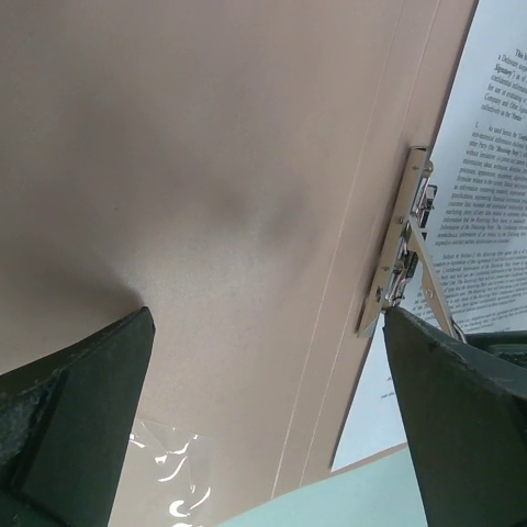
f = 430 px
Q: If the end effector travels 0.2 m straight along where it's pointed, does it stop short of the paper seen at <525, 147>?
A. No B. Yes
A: A
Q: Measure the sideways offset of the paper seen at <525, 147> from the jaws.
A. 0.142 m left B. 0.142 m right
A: B
